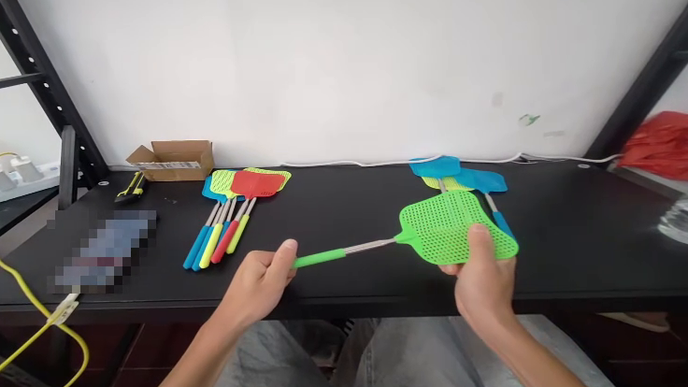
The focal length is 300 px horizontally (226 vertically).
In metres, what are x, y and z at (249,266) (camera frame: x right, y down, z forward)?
(-0.104, 0.104, 0.334)

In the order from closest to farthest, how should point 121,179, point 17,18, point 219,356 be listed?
point 219,356
point 17,18
point 121,179

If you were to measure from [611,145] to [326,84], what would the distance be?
65.3 cm

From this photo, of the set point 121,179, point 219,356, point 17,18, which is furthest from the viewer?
point 121,179

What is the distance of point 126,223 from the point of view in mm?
453

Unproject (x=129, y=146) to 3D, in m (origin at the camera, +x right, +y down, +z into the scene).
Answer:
(-0.485, -0.135, 0.594)

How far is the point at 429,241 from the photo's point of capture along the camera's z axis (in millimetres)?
376

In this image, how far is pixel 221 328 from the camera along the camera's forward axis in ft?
0.99

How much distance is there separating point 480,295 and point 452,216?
10.5 centimetres

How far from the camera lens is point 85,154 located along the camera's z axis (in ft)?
1.87

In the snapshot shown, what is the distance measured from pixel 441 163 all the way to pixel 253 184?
0.41 meters

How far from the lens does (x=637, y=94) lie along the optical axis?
2.160 feet

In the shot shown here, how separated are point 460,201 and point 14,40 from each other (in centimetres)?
76.4

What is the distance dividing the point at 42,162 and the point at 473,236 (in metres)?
0.85

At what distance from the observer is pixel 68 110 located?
1.596ft

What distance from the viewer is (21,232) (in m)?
0.45

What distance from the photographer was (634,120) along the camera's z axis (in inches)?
27.73

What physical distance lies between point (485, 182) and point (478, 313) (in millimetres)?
372

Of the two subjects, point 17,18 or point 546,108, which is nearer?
point 17,18

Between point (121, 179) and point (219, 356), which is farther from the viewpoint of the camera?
point (121, 179)

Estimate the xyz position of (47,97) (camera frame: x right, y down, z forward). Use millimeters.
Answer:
(-568, -236, 457)

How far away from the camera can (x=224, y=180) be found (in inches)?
22.63
